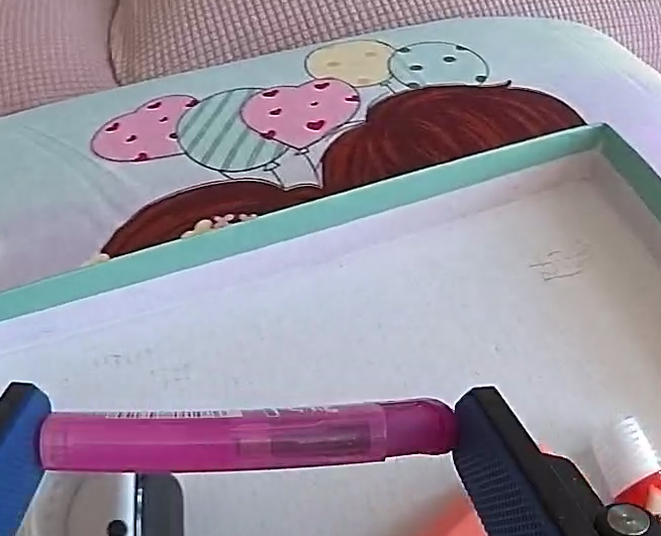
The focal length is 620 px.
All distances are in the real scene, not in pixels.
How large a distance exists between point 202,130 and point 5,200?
11.0 centimetres

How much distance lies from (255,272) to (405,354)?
0.065 m

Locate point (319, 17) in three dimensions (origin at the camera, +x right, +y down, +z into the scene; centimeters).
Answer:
(-0.5, -18.4, 43.3)

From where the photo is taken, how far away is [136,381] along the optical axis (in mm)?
214

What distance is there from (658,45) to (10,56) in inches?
21.99

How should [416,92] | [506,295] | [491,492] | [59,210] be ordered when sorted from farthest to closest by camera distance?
1. [416,92]
2. [59,210]
3. [506,295]
4. [491,492]

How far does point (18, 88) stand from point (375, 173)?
28.7 cm

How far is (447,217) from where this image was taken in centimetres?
25.0

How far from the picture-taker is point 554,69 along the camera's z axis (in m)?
0.334

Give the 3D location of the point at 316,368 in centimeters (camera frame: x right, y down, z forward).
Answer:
(-0.4, 3.5, 21.5)

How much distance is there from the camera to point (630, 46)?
47.9cm

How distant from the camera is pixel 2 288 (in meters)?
0.248

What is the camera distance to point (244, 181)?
0.936ft

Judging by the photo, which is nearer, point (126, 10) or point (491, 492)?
point (491, 492)

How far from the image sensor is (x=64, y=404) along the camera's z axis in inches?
8.19

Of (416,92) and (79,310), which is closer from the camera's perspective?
(79,310)

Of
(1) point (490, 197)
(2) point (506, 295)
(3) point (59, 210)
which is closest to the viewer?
(2) point (506, 295)

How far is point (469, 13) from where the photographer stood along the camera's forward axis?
447 mm

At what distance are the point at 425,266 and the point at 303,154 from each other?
3.56 inches

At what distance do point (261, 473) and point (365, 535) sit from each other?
0.128ft

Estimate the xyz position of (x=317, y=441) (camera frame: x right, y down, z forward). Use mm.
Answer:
(-2, 32, 111)

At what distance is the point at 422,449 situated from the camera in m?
0.116

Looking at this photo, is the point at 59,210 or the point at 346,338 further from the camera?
the point at 59,210
